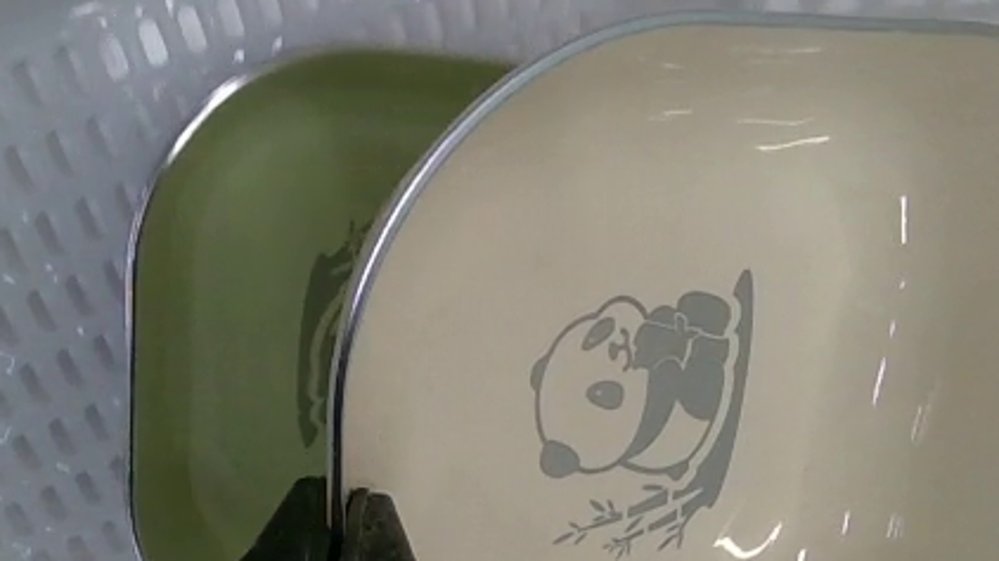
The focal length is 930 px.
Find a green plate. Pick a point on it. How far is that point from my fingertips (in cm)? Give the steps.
Where the fingertips would meet: pixel (343, 508), depth: about 14.9 cm
Green plate: pixel (268, 195), depth: about 21.0 cm
Forward = object depth - fingertip depth = 21.0 - 14.9 = 6.1 cm
Right of the fingertips: about -1.9 cm
Down from the fingertips: about -6.4 cm
Straight-line distance = sqrt(forward^2 + right^2 + down^2) = sqrt(6.1^2 + (-1.9)^2 + (-6.4)^2) = 9.0 cm
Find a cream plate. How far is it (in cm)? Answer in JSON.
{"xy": [716, 342], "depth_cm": 17.6}
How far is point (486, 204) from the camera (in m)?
0.152
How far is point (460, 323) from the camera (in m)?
0.157
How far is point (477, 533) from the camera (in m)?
0.170
